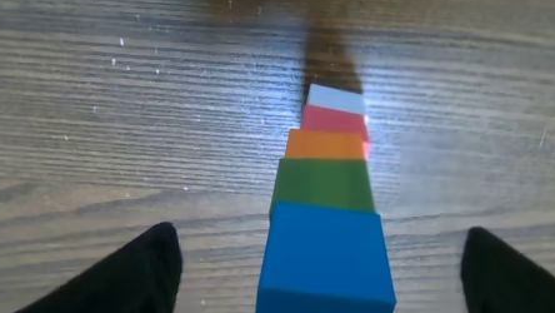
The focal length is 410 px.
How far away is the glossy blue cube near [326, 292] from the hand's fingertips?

The glossy blue cube near [326, 292] is 26 millimetres away.

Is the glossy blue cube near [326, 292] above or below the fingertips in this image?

In the image, the glossy blue cube near [326, 292] is below the fingertips.

